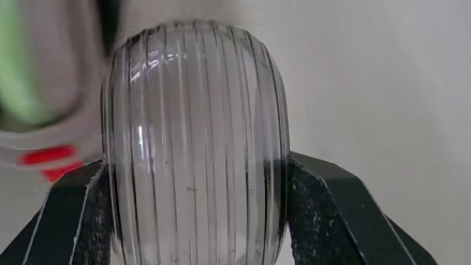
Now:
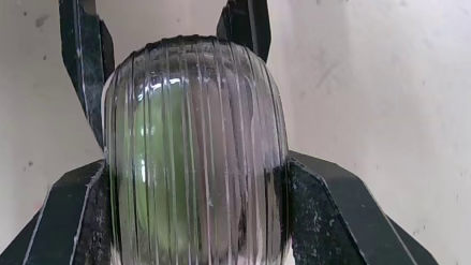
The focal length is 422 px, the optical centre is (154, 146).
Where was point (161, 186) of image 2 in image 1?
moved
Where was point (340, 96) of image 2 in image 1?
hidden
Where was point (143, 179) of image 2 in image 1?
moved
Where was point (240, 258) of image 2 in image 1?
moved
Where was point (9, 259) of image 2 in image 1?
on the gripper
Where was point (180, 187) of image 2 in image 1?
moved
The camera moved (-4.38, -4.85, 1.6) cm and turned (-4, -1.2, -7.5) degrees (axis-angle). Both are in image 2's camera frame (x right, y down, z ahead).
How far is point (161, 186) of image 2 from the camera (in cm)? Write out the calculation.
In image 1: it moved, so can't triangulate
Estimated depth ≈ 8.6 cm
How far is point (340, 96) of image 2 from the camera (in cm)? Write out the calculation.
In image 1: hidden, so can't triangulate
Estimated depth ≈ 20.1 cm
